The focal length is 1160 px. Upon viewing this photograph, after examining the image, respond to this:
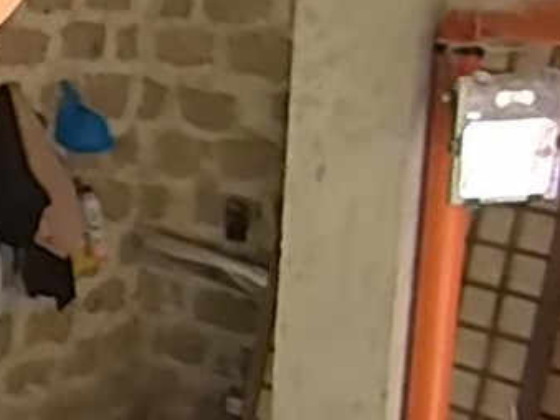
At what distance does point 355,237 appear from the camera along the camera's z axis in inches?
81.74

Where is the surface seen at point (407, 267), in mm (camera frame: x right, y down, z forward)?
(225, 101, 2068)

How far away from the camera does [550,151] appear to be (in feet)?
6.055

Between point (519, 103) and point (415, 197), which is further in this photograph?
point (415, 197)

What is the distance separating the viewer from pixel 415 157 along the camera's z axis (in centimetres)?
200.0

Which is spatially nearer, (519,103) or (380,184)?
(519,103)

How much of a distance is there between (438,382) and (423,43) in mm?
619

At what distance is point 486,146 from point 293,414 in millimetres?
683

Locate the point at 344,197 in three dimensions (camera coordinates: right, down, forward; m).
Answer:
(0.115, -0.022, 2.082)

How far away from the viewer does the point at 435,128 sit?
2.013 m

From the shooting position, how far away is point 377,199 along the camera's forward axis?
2043mm

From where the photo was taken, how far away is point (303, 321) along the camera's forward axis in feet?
7.129

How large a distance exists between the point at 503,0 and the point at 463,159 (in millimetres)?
268

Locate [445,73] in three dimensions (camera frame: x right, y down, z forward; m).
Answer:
(0.280, -0.231, 1.990)

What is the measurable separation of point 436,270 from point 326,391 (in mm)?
310

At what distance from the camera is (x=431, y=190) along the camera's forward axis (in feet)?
6.746

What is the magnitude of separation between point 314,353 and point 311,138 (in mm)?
402

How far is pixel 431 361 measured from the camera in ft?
7.042

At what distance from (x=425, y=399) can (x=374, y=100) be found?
56.8 centimetres

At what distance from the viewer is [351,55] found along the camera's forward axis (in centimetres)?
202.5
